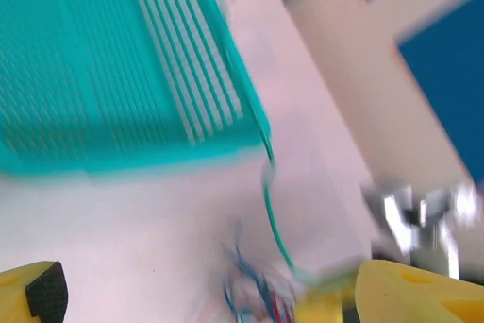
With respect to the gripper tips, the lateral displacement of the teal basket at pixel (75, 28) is 148 millimetres to the left.
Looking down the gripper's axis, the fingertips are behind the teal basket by 355 millimetres.
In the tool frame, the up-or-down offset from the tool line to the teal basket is 6 millimetres up.
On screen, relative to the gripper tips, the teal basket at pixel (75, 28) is higher.
